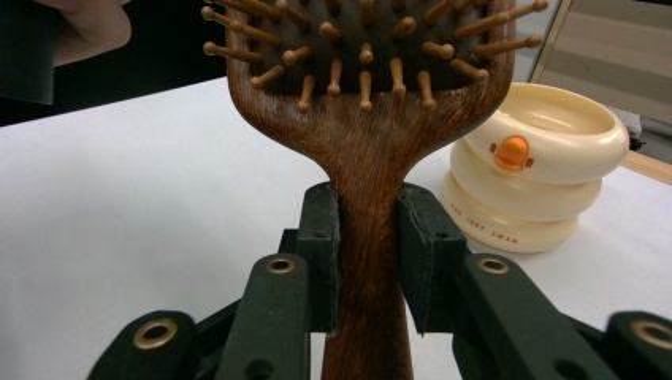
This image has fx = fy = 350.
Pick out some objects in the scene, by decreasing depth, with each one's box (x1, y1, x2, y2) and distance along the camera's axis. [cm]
1. cream ring-shaped container: [441, 171, 577, 253]; 24.5 cm
2. cream ring-shaped container: [450, 139, 601, 222]; 22.6 cm
3. cream ring-shaped container: [464, 82, 629, 184]; 20.2 cm

